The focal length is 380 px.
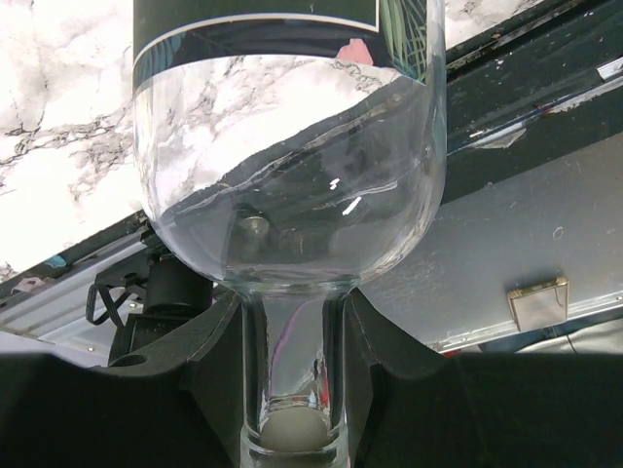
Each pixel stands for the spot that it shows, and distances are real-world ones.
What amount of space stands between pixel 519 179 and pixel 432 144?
0.291m

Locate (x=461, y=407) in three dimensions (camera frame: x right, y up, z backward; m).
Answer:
(0.013, -0.015, -0.034)

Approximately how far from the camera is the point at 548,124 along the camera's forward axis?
0.292m

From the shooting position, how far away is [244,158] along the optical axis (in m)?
0.084

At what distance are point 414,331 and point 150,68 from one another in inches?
24.07

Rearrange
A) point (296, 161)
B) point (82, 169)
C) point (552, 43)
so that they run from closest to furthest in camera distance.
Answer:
point (296, 161)
point (552, 43)
point (82, 169)

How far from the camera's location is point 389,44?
8.0 centimetres

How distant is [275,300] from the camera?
10.7 cm

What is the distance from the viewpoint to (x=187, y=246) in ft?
0.331

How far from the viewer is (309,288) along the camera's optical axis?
10.3 centimetres

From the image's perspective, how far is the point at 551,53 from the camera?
24.7cm

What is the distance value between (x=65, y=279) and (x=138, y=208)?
0.540 feet

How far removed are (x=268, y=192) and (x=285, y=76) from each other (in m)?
0.025

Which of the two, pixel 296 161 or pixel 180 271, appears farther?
pixel 180 271

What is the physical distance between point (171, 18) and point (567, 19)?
253 mm

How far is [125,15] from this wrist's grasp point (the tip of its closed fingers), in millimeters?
176

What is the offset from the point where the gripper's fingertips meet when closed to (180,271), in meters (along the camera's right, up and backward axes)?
(-0.118, -0.012, -0.204)

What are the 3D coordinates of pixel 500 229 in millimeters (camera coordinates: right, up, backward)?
(198, 10, -404)

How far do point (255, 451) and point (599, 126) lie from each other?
0.341 m

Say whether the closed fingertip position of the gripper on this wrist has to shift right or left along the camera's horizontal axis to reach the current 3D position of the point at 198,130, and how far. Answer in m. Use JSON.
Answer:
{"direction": "left", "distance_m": 0.019}

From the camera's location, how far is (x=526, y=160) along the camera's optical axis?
0.322m

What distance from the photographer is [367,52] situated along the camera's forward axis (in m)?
0.078

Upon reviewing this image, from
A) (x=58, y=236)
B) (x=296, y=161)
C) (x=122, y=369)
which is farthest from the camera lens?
(x=58, y=236)

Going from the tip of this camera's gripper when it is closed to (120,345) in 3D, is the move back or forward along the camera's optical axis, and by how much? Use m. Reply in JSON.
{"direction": "forward", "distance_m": 0.138}

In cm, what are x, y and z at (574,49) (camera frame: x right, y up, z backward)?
(16.9, 12.3, -24.5)

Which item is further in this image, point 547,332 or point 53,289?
point 547,332
